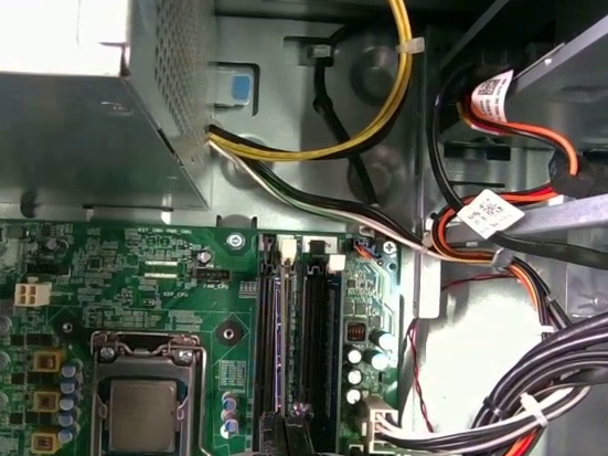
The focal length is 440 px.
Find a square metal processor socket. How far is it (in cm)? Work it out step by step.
Pixel: (144, 405)
Edge pixels: (142, 380), (142, 452)
Apparent size = 452 - 380 = 72 px
Actual size ≈ 3.2 cm
Depth = focal length · actual size / apparent size = 440 · 3.2 / 72 = 19.6 cm
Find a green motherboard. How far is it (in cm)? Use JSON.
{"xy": [85, 356], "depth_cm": 20.3}
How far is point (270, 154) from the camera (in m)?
0.181
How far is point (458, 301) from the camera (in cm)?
22.3
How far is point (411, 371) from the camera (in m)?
0.217
